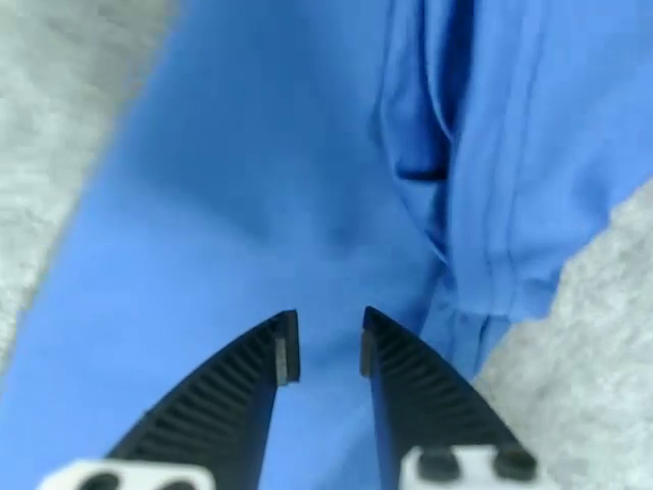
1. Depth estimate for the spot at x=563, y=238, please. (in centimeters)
about 14.0 cm
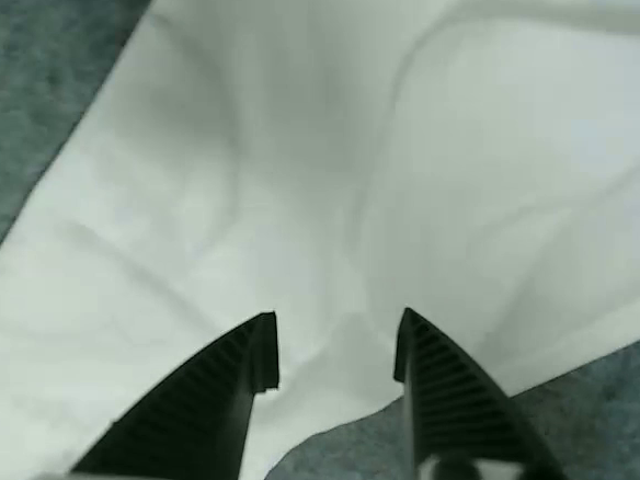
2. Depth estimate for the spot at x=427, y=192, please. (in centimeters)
about 17.2 cm
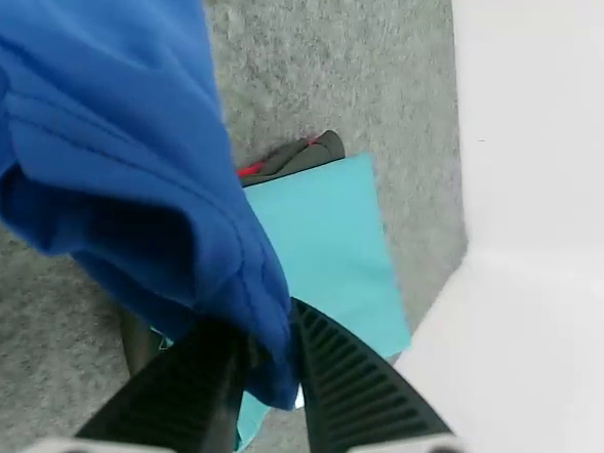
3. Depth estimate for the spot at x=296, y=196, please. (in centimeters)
about 26.4 cm
